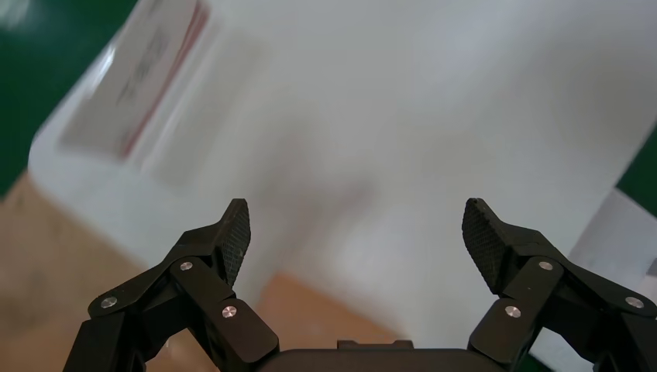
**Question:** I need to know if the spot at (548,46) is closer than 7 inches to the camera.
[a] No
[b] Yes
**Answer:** a

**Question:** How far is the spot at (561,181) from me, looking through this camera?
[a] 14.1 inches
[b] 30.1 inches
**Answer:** a

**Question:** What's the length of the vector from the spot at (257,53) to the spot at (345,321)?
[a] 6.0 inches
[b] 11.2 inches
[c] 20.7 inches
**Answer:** b

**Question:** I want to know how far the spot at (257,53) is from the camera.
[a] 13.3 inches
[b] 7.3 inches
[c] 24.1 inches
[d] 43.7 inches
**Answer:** a

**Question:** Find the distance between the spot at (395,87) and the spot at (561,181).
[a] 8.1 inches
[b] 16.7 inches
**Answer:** a

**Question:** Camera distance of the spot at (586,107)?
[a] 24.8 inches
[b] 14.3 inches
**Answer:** b

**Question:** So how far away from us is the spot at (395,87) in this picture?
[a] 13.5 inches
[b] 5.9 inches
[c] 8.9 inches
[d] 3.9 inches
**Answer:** a

